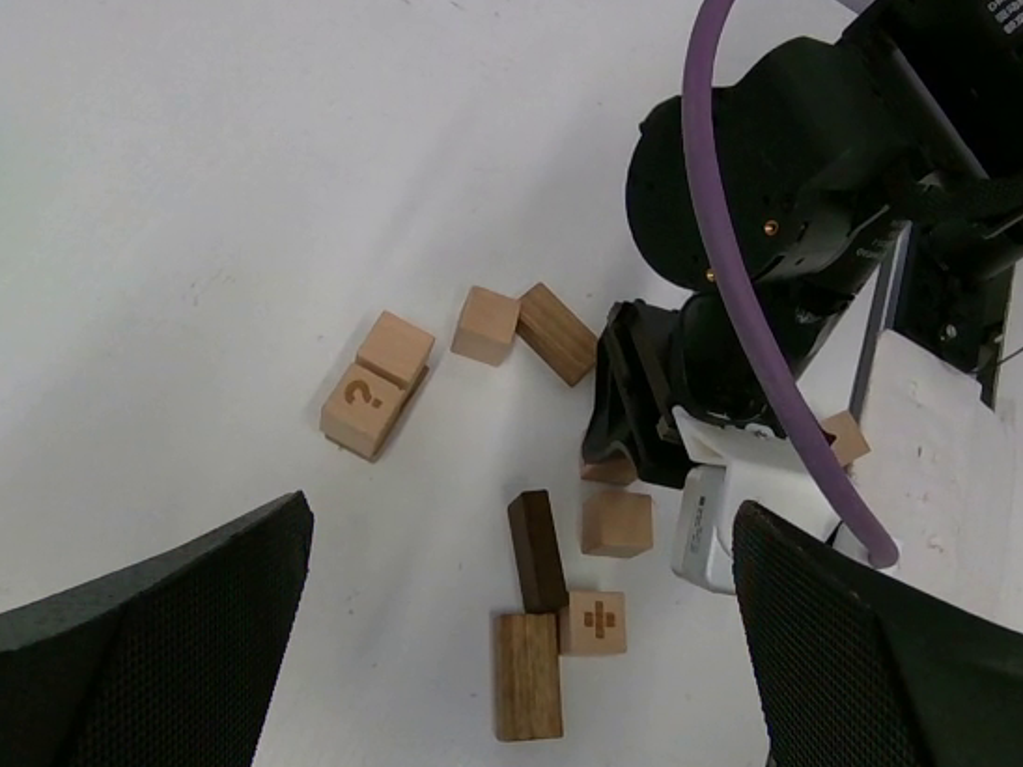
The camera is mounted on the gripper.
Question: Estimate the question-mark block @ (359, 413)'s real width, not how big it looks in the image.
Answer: Best guess: 0.032 metres.

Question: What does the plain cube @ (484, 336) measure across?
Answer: I'd put it at 0.032 metres.

